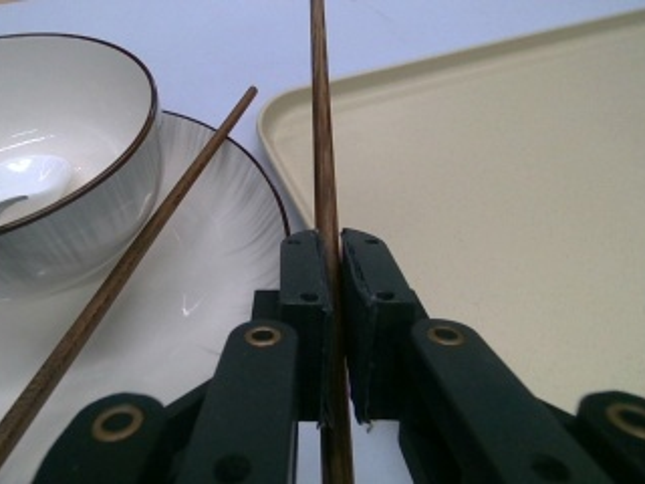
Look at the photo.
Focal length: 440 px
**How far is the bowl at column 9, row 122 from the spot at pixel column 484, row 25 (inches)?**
roughly 12.8 in

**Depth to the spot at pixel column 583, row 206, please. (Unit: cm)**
roughly 23.0 cm

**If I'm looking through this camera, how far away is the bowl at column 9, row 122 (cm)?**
roughly 17.5 cm

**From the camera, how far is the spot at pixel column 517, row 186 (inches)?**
roughly 9.3 in

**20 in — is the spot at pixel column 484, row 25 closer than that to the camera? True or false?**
true

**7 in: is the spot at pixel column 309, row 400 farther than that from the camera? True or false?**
false

